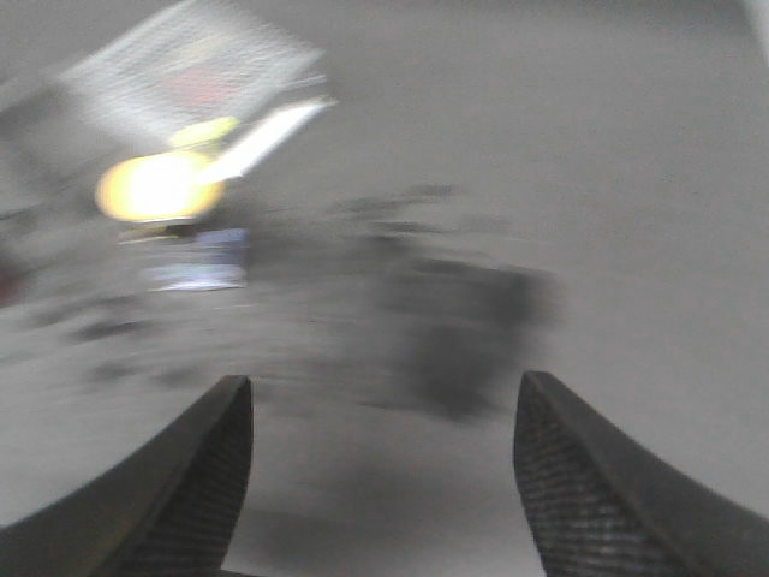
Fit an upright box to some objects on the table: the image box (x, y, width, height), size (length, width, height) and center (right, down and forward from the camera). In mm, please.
yellow object: [168, 117, 70, 31], [54, 17, 39], [-116, -90, 365] mm

